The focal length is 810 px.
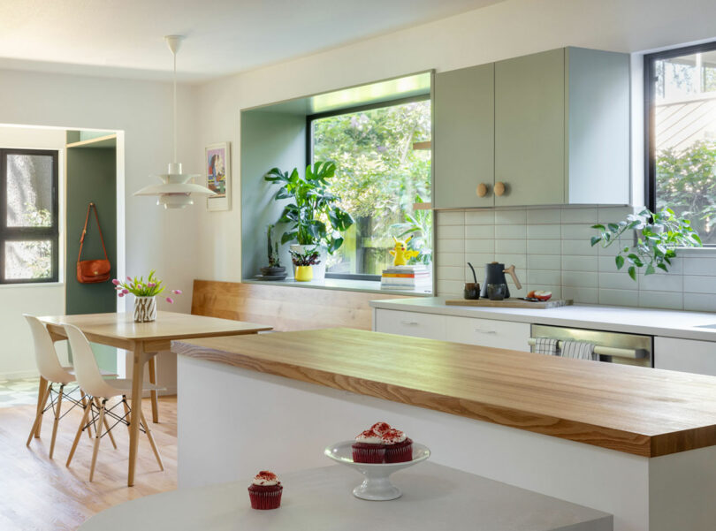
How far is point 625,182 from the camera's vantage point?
154 inches

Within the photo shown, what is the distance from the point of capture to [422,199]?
227 inches

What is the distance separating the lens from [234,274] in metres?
6.71

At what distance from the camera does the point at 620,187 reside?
391 cm

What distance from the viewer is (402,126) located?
233 inches

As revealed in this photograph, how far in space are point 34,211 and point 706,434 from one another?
7324 mm

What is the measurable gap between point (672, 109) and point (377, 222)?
2695mm

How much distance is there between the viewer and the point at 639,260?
380 centimetres

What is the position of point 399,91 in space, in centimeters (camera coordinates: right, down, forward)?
(28, -120, 557)

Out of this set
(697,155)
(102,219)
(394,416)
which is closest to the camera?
(394,416)

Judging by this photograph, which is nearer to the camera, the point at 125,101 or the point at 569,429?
the point at 569,429

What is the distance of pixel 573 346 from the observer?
3422mm

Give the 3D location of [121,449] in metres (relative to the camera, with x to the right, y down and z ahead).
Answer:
(-1.45, 1.13, 4.94)

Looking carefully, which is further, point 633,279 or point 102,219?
point 102,219

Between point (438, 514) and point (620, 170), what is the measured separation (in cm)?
300

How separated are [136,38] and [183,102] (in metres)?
1.86

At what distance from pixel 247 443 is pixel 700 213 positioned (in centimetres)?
256

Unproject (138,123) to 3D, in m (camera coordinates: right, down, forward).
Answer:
(-1.87, -1.21, 6.85)

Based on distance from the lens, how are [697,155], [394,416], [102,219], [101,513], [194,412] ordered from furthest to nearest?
1. [102,219]
2. [697,155]
3. [194,412]
4. [394,416]
5. [101,513]

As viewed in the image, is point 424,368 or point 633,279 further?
point 633,279

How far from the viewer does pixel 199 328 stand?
15.2 ft

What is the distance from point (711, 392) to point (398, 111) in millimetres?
4599

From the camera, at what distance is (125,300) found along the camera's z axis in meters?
6.87
